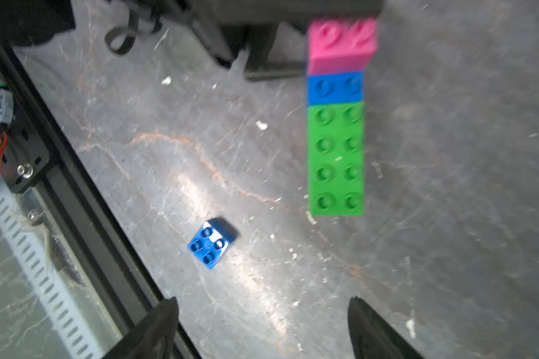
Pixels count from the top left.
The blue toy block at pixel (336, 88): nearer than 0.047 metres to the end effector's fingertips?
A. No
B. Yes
A
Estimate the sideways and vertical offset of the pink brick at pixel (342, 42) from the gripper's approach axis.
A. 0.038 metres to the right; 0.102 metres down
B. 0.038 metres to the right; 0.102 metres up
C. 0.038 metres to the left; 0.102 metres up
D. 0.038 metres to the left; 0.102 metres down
B
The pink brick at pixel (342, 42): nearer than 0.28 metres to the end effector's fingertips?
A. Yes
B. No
A
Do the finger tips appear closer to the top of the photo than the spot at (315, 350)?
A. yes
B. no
A
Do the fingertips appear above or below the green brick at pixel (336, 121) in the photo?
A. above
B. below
B
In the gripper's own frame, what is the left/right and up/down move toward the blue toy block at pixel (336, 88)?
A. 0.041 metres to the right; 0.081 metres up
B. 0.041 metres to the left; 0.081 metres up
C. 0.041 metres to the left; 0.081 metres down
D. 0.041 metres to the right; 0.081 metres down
A
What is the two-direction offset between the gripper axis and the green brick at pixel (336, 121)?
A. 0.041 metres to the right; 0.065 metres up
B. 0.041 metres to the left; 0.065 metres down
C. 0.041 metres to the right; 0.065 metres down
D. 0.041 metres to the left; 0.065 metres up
A
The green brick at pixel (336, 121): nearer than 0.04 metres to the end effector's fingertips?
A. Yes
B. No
B
